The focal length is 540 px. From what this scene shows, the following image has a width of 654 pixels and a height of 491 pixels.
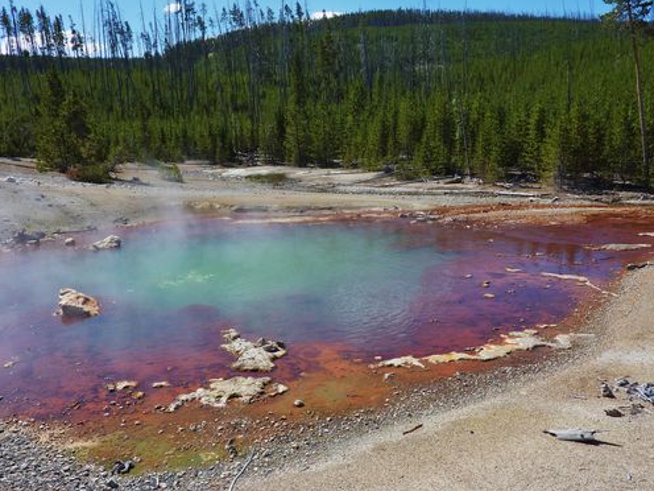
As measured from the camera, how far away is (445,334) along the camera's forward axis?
14416 mm

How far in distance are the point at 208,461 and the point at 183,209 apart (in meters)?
28.5

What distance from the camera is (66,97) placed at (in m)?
43.8

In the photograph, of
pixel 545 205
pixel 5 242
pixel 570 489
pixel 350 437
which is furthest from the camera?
pixel 545 205

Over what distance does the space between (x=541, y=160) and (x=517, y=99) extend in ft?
69.0

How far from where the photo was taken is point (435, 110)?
179 feet

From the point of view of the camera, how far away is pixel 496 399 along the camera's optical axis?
10357 millimetres

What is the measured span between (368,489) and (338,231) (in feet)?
72.2

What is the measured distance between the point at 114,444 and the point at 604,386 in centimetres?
917

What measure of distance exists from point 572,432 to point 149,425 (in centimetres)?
730

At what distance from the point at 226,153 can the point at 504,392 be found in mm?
61844

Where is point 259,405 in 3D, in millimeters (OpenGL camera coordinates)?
(-1349, -3175, -10474)

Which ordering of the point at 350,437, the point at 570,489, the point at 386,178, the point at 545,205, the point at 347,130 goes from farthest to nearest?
the point at 347,130, the point at 386,178, the point at 545,205, the point at 350,437, the point at 570,489

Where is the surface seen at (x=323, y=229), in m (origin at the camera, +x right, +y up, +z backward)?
(-0.20, 0.90, -29.60)

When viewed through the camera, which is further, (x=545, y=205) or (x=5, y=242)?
(x=545, y=205)

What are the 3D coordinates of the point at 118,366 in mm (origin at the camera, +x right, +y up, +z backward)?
(-5017, -2894, -12601)

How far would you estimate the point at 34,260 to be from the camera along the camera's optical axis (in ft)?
74.1

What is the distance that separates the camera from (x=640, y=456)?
7.75 m

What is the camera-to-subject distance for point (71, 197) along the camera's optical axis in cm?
3197

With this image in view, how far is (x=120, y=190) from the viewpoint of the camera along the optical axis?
36.7 meters

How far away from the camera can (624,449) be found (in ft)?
26.1

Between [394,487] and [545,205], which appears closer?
[394,487]
